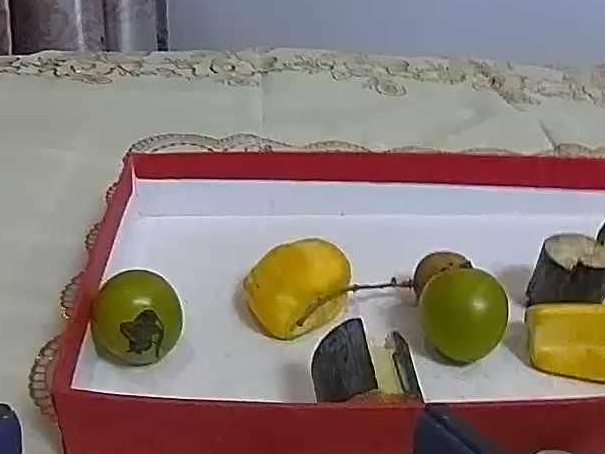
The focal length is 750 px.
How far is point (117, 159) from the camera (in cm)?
46.4
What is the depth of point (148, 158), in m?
0.381
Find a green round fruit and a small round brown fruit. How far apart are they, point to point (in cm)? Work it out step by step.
Green round fruit: at (134, 309), depth: about 26.6 cm
Small round brown fruit: at (433, 263), depth: about 30.8 cm
Difference across the image: about 12.2 cm
Depth difference = 30.8 - 26.6 = 4.2 cm
Total distance = sqrt(difference across the image^2 + depth difference^2) = sqrt(12.2^2 + 4.2^2) = 12.9 cm
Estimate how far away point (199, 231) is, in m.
0.374
